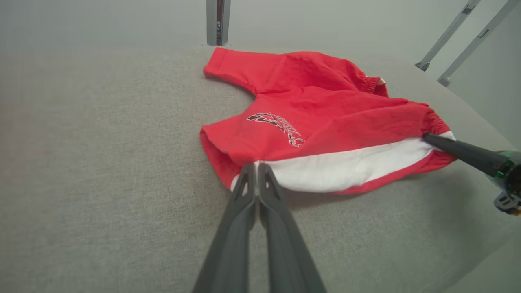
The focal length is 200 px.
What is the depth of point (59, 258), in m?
0.140
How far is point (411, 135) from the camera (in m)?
0.249
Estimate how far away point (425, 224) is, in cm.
23.1
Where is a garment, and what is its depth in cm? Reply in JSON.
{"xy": [357, 124], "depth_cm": 21.8}
